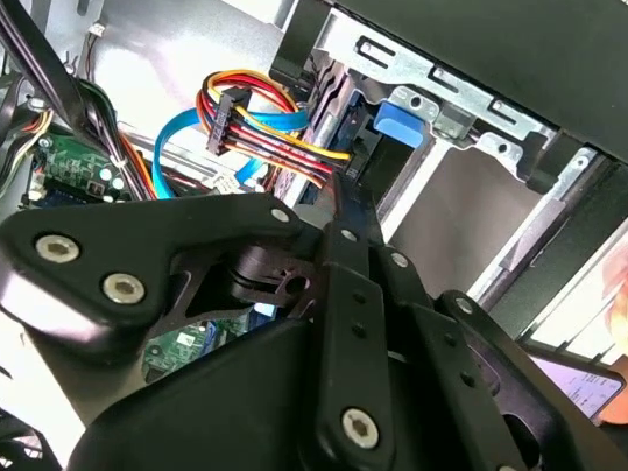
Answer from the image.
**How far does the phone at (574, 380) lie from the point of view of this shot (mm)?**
It's roughly 428mm from the lens.

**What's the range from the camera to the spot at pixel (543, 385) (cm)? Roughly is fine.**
About 10cm.

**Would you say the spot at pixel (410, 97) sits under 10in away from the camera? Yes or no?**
Yes.

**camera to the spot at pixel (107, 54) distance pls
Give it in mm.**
Around 292mm.

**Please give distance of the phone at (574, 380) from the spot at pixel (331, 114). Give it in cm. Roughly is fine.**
Straight line: 39cm.

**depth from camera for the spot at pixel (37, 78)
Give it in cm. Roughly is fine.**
The camera is 18cm from the spot at pixel (37, 78).

